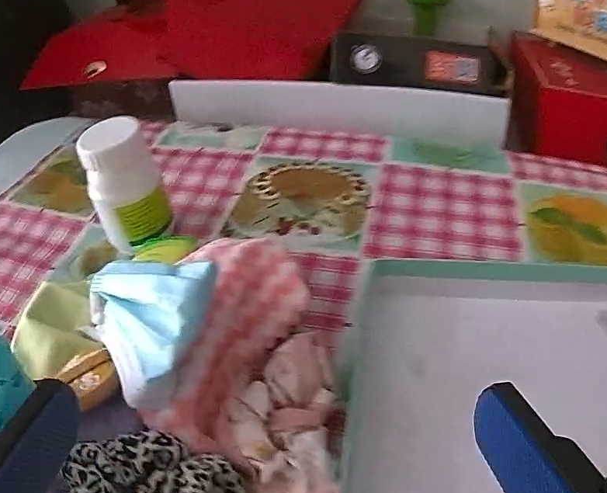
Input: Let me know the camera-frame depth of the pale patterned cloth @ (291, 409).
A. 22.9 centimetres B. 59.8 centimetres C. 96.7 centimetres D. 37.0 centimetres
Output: A
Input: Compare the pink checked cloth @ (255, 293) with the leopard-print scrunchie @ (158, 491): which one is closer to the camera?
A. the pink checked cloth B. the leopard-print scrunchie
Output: B
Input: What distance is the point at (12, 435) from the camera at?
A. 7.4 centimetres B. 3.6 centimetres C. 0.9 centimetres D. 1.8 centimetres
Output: A
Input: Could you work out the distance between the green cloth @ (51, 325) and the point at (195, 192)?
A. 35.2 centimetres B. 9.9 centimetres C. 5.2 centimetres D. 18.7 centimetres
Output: D
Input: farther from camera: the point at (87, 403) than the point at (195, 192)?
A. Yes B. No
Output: B
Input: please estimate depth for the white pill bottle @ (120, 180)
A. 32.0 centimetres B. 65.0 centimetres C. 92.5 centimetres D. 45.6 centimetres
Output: A
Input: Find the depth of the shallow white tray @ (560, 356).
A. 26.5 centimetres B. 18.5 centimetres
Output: A
